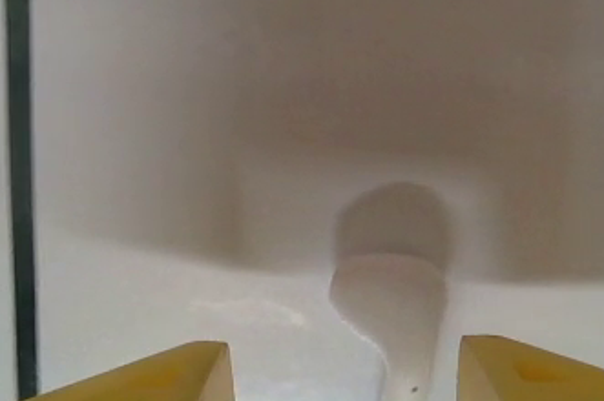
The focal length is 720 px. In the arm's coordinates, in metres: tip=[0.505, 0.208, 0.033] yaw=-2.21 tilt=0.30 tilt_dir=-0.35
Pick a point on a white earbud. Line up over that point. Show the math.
White earbud: at (393, 319)
Where the gripper would land: (352, 318)
Offset right in the picture ≈ 0.006 m
Offset up in the picture ≈ 0.001 m
Picture right, in the arm's axes = (cos(yaw), sin(yaw)) = (cos(-2.21), sin(-2.21)) = (-0.597, -0.803)
Picture up, in the arm's axes = (-sin(yaw), cos(yaw)) = (0.803, -0.597)
Move = offset right · picture right + offset up · picture up = 0.006 · (-0.597, -0.803) + 0.001 · (0.803, -0.597) = (-0.003, -0.005) m
New position = tip + move = (0.505, 0.208) + (-0.003, -0.005) = (0.502, 0.203) m
Distance to move = √((-0.003)² + (-0.005)²) = 0.006 m
Lined up to begin with (within 0.02 m)? 0.006 < 0.02, so yes
